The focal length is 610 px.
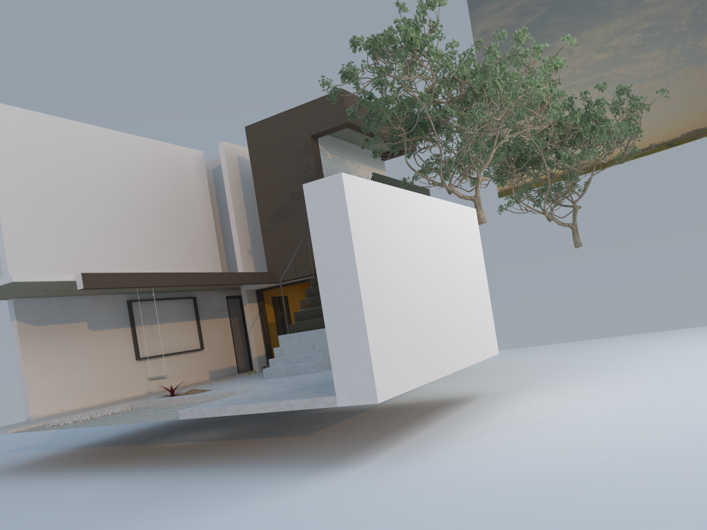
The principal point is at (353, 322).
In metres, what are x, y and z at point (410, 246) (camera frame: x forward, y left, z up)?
(7.35, -0.69, 0.92)

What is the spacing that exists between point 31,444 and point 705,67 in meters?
21.2

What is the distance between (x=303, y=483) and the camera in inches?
236

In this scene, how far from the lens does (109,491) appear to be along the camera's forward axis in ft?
23.1

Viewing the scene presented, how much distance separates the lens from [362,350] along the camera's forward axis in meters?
6.18

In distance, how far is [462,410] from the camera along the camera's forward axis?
874 centimetres

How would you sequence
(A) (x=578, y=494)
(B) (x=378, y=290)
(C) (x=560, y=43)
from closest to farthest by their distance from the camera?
(A) (x=578, y=494) < (B) (x=378, y=290) < (C) (x=560, y=43)

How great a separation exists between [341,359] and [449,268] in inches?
110

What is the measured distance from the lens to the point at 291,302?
16701 millimetres

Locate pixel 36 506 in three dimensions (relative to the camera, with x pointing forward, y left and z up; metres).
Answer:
(6.89, 3.59, -2.08)

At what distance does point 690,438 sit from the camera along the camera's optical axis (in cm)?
539

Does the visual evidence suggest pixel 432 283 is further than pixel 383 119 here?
No

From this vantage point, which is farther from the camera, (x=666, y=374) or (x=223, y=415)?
(x=666, y=374)

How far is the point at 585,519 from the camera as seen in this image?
3893mm

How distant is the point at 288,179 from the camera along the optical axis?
1389 cm

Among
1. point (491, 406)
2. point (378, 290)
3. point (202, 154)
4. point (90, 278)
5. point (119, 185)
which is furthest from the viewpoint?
point (202, 154)

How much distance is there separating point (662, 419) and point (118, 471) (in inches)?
265

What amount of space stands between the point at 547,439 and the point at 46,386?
909 centimetres

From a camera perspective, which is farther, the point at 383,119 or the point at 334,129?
the point at 334,129

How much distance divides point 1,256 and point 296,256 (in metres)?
5.85

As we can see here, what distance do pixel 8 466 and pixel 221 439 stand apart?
3913 millimetres

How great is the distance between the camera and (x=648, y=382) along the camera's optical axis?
8636mm

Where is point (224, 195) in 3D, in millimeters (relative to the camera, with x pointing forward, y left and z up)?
(16324, 3467, 3401)
